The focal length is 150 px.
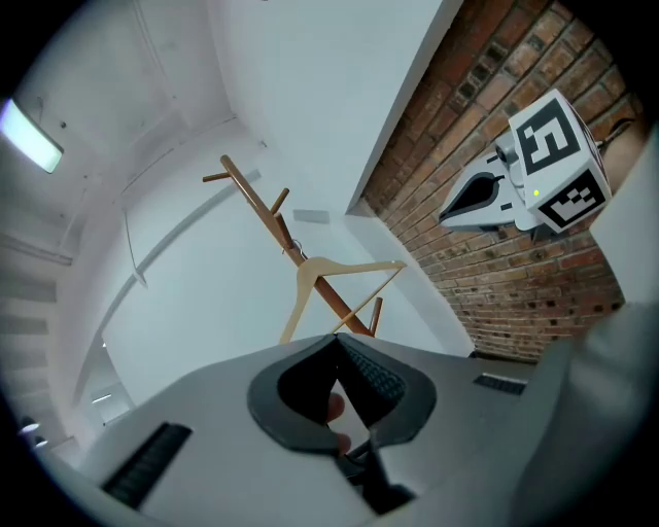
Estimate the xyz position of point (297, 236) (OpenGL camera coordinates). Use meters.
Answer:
(-0.212, 0.160, -0.954)

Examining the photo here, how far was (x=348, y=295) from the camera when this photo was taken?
32.02 inches

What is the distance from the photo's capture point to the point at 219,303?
0.793 meters

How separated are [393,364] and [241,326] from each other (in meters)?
0.958

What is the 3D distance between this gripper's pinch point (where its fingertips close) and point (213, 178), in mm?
552

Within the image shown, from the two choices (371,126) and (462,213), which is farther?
(371,126)

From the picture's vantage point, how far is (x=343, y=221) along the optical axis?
87.9cm

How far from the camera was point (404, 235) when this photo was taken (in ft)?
2.658

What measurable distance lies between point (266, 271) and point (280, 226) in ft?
2.088

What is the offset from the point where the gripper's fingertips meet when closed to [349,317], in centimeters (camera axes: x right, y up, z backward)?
(3.4, -7.2, -22.6)

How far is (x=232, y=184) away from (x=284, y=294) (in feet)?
2.829

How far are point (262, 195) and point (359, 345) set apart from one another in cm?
115.9

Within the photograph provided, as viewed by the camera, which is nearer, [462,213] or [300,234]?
[462,213]

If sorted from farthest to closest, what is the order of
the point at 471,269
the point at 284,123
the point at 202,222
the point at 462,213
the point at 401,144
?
the point at 202,222 → the point at 284,123 → the point at 471,269 → the point at 401,144 → the point at 462,213

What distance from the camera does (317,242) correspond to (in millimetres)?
961

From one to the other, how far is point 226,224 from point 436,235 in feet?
3.984

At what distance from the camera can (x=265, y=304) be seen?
0.831 metres

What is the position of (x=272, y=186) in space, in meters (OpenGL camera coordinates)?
(-0.421, 0.541, -1.018)

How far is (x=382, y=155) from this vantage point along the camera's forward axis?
0.582 meters

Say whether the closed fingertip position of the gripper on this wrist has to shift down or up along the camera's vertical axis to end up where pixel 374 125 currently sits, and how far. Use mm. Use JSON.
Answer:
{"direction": "up", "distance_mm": 465}

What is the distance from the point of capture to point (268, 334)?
0.796 meters

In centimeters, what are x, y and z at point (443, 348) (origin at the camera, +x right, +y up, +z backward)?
(70.7, -54.7, -77.7)

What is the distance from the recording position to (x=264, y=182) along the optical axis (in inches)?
40.12

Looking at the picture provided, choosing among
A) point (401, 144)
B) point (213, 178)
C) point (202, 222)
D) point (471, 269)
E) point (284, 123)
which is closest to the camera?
point (213, 178)

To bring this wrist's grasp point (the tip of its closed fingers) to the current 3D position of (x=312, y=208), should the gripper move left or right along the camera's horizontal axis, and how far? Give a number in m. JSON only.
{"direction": "left", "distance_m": 0.116}

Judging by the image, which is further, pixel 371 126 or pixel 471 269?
pixel 471 269

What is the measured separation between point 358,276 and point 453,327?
2.392 feet
